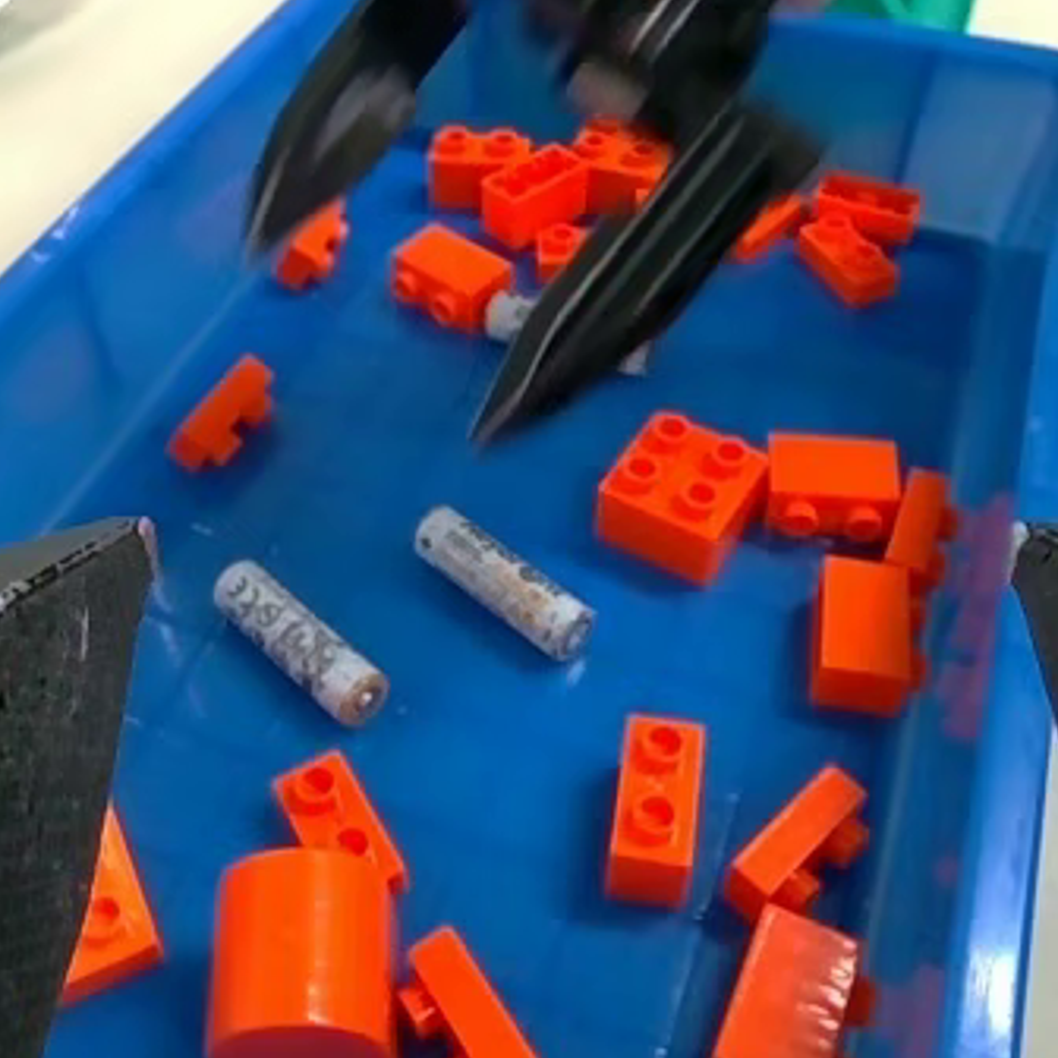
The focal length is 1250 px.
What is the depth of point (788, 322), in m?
0.348
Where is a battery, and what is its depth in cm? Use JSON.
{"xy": [470, 558], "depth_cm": 28.0}
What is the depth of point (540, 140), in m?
0.405
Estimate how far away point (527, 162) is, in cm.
37.1
